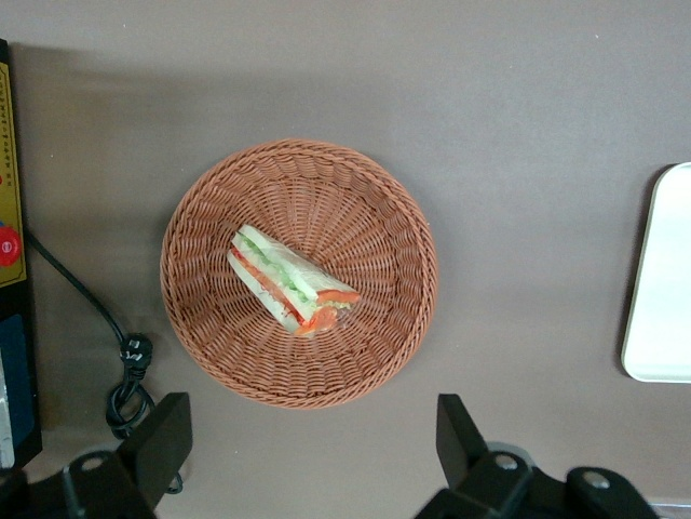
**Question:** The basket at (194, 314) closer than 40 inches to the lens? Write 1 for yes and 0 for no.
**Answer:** 1

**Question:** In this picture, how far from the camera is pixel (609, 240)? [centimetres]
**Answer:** 49 centimetres

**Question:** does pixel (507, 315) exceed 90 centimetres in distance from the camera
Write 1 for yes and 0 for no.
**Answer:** 0

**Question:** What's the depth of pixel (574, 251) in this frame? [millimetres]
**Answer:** 492 millimetres

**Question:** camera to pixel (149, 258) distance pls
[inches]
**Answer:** 19 inches

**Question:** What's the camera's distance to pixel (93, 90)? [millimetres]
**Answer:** 453 millimetres

